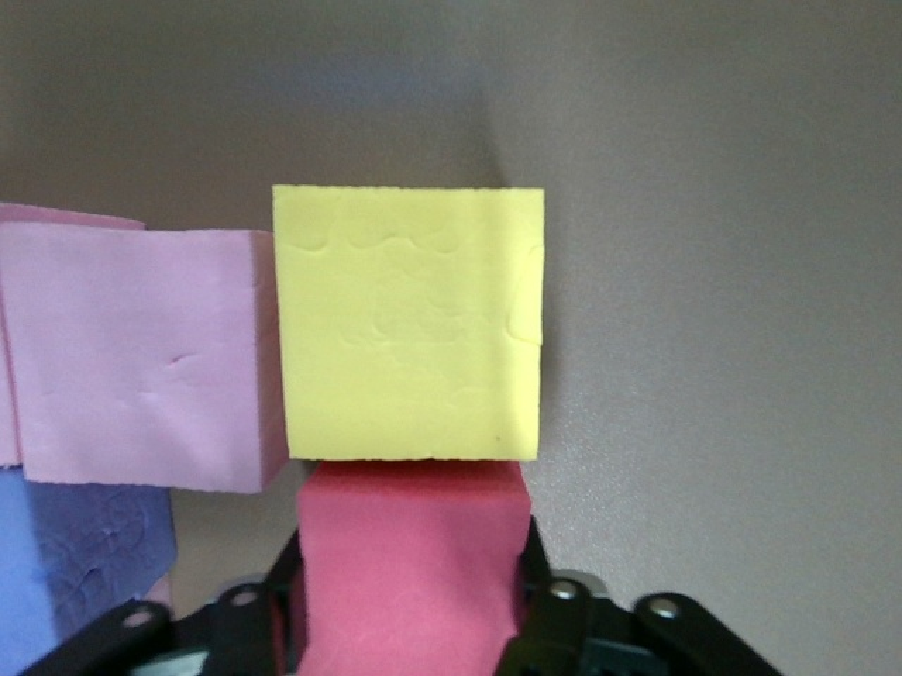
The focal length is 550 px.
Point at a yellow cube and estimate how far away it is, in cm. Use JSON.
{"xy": [409, 338], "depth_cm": 12.4}
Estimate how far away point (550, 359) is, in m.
0.184
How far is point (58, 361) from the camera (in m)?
0.126
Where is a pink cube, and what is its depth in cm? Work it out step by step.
Pixel: (143, 359)
Endpoints: (143, 228), (143, 485)
Apparent size = 485 − 228 = 257 px
Physical size ≈ 6.1 cm
Depth = focal length × physical size / apparent size = 550 × 6.1 / 257 = 13.1 cm
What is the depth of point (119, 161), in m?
0.178
